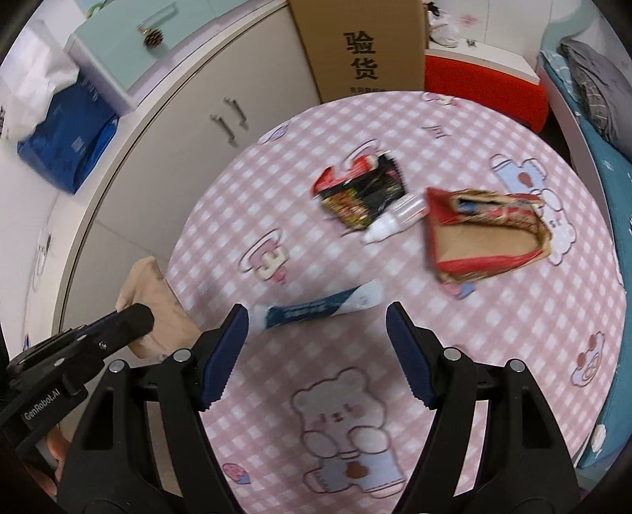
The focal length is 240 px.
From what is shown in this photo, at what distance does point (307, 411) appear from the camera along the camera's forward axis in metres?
0.167

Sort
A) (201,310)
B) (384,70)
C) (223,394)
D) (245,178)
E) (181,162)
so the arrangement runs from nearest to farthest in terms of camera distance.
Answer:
(223,394) → (201,310) → (245,178) → (181,162) → (384,70)

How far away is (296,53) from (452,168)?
2.792 ft

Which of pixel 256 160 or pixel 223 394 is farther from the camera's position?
pixel 256 160

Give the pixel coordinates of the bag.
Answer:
(153,301)

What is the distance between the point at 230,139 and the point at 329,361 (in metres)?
0.608

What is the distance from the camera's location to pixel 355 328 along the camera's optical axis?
18.6 centimetres

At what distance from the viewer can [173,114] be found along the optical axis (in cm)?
39.7

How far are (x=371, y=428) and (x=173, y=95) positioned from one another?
2.036 ft

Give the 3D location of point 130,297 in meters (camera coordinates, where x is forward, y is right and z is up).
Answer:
(0.112, -0.113, -0.032)

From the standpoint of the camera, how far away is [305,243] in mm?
224

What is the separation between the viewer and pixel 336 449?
0.148 meters

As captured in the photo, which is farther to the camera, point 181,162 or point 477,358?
point 181,162

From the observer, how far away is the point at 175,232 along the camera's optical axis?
1.640ft

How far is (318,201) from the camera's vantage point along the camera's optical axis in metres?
0.238

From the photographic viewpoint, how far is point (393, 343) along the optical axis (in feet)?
0.338

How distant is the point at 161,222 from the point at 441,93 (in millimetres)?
1374

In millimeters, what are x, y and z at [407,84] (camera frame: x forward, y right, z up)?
(765, 350, 630)
